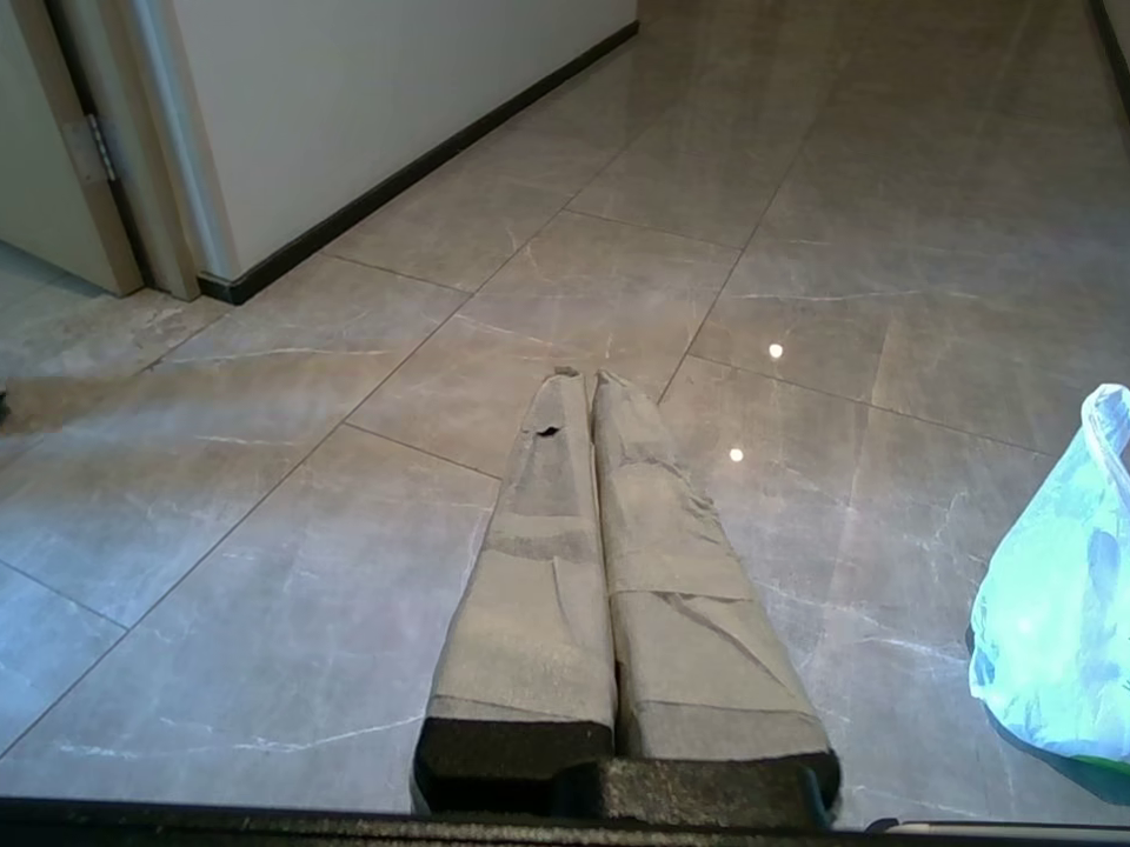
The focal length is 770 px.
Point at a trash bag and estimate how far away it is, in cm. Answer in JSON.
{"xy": [1116, 624], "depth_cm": 70.3}
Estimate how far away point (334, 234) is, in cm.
159.5
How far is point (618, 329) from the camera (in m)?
1.354
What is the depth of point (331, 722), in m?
0.795
